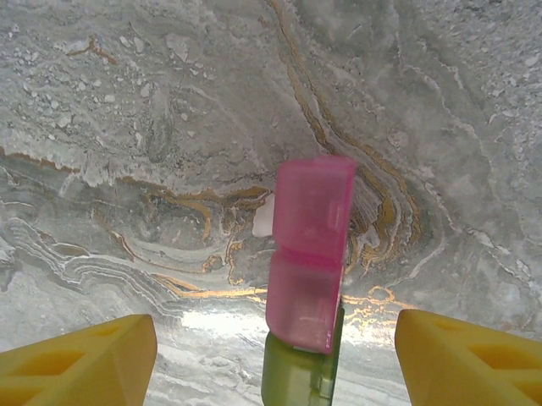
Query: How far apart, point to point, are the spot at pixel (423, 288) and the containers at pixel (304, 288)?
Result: 0.055 m
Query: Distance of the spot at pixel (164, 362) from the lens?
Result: 0.150 m
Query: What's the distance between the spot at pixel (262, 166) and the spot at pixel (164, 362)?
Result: 0.100 m
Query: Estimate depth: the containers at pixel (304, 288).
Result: 0.104 m
